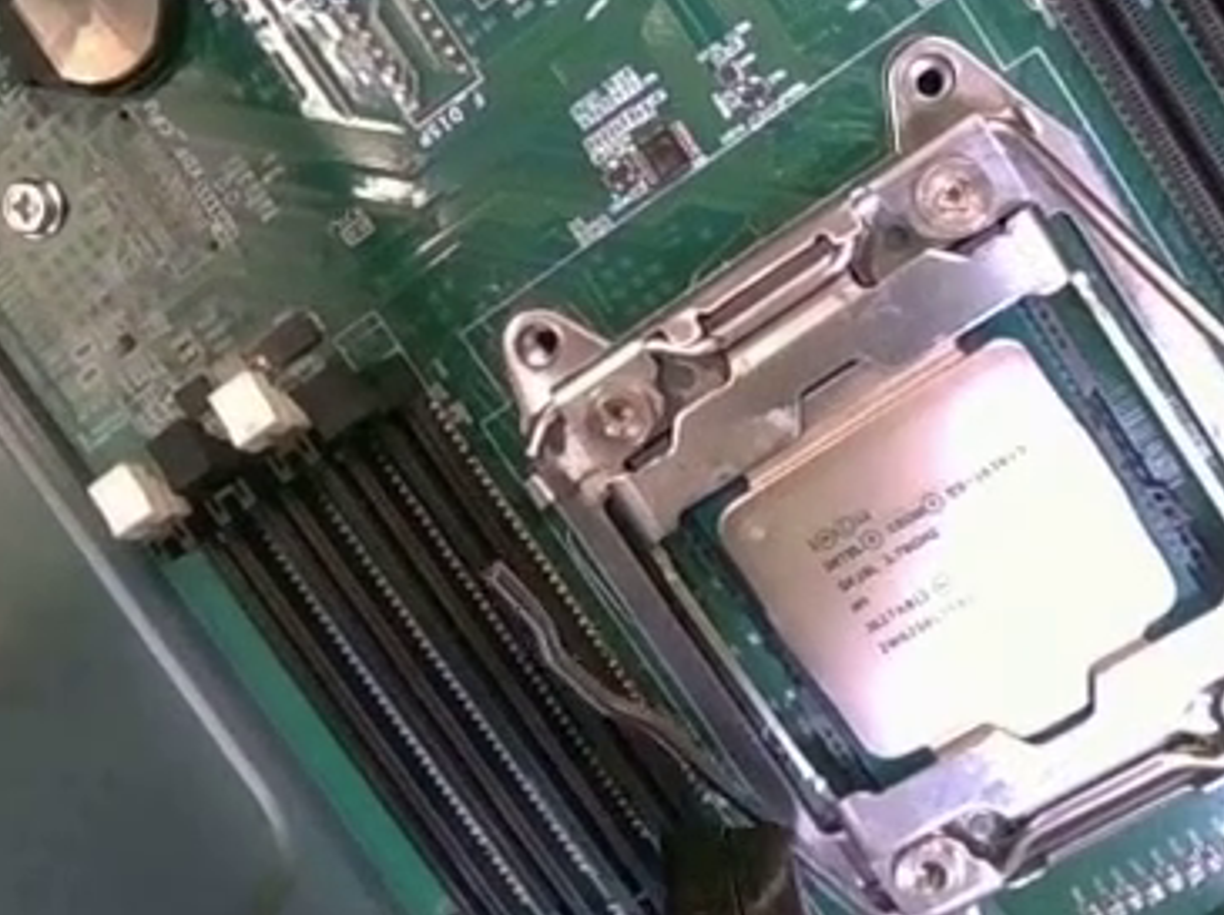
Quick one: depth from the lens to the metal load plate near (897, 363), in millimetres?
151

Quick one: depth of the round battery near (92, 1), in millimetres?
161

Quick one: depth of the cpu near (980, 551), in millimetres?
154

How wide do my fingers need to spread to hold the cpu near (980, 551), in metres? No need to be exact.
0.04

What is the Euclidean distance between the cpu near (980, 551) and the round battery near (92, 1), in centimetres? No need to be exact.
13

